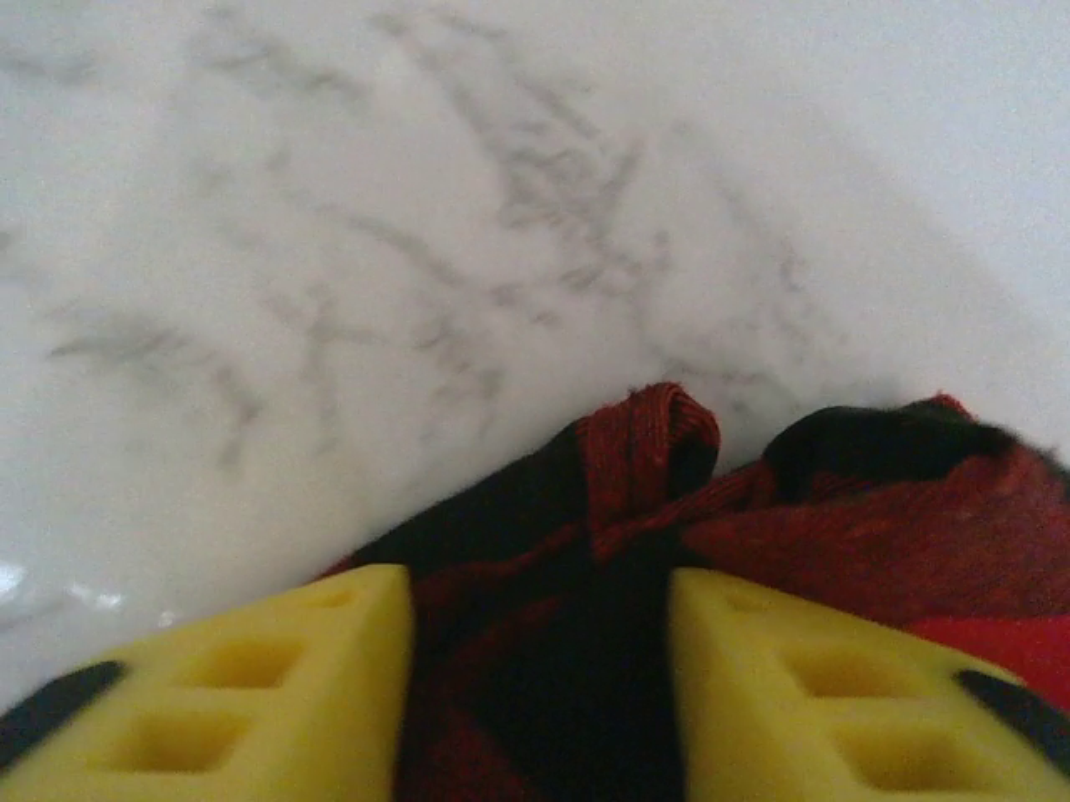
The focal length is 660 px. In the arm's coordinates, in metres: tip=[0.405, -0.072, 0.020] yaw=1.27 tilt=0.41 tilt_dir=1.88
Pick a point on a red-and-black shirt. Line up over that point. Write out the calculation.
Red-and-black shirt: at (552, 635)
Spot straight below the gripper: (539, 601)
Gap right in the image ≈ -0.002 m
Gap up in the image ≈ 0.002 m
Image right, in the arm's axes = (cos(yaw), sin(yaw)) = (cos(1.27), sin(1.27)) = (0.296, 0.955)
Image up, in the arm's axes = (-sin(yaw), cos(yaw)) = (-0.955, 0.296)
Move = gap right × image right + gap up × image up = -0.002 × (0.296, 0.955) + 0.002 × (-0.955, 0.296) = (-0.003, -0.001) m
Goal = tip + move = (0.405, -0.072) + (-0.003, -0.001) = (0.402, -0.073) m
Distance to move = √((-0.003)² + (-0.001)²) = 0.003 m
Lined up before the move (within 0.02 m)? 0.003 < 0.02, so yes
